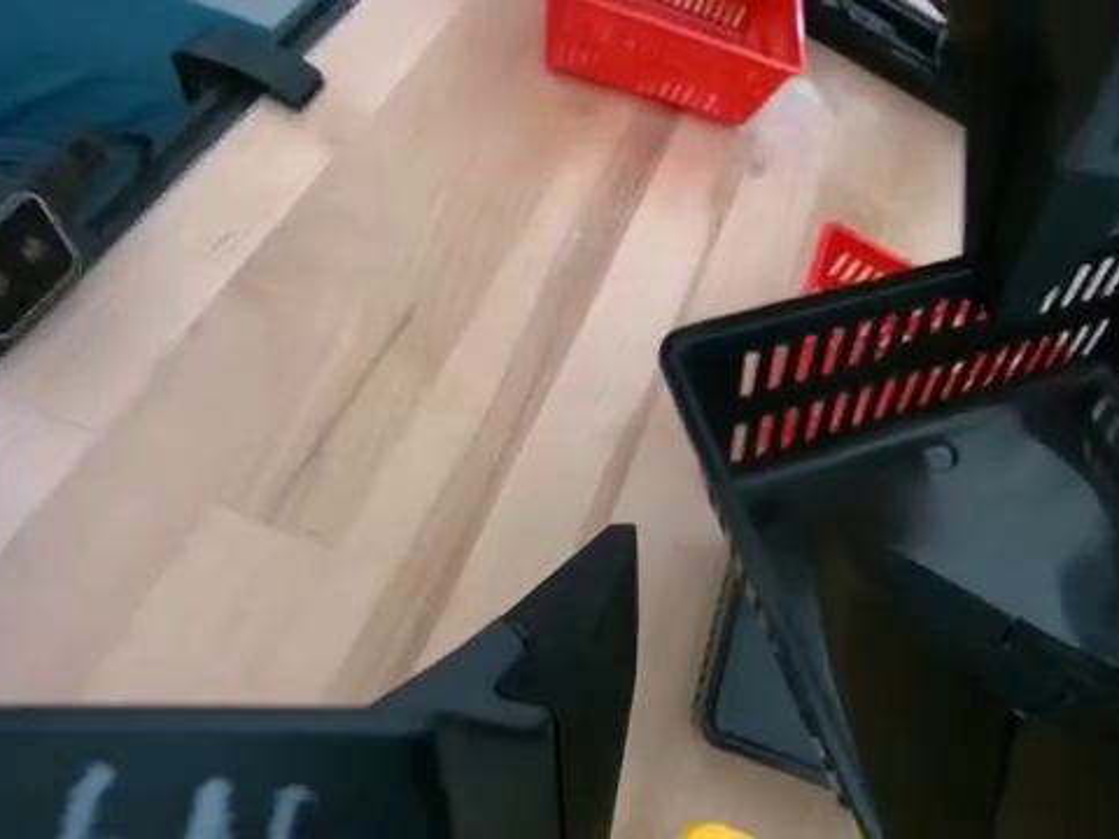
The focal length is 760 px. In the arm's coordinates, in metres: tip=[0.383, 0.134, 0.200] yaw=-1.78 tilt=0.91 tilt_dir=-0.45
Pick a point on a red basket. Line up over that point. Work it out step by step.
Red basket: at (700, 54)
Spot straight below the gripper: (525, 731)
Error right in the image: about 0.058 m
Error up in the image: about 0.338 m
Image right, in the arm's axes = (cos(yaw), sin(yaw)) = (cos(-1.78), sin(-1.78)) = (-0.208, -0.978)
Image up, in the arm's axes = (-sin(yaw), cos(yaw)) = (0.978, -0.208)
Move = error right * image right + error up * image up = 0.058 * (-0.208, -0.978) + 0.338 * (0.978, -0.208) = (0.319, -0.127) m
Goal = tip + move = (0.383, 0.134) + (0.319, -0.127) = (0.702, 0.007) m
Length of the move = sqrt(0.319^2 + (-0.127)^2) = 0.343 m
Lined up before moving (within 0.02 m)? 0.343 >= 0.02, so no
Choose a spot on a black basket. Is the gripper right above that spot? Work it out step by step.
Black basket: at (1103, 474)
Spot straight below the gripper: (525, 731)
Error right in the image: about 0.128 m
Error up in the image: about 0.051 m
Image right, in the arm's axes = (cos(yaw), sin(yaw)) = (cos(-1.78), sin(-1.78)) = (-0.208, -0.978)
Image up, in the arm's axes = (-sin(yaw), cos(yaw)) = (0.978, -0.208)
Move = error right * image right + error up * image up = 0.128 * (-0.208, -0.978) + 0.051 * (0.978, -0.208) = (0.023, -0.136) m
Goal = tip + move = (0.383, 0.134) + (0.023, -0.136) = (0.406, -0.002) m
Length of the move = sqrt(0.023^2 + (-0.136)^2) = 0.138 m
Lined up (within 0.02 m)? 0.138 >= 0.02, so no
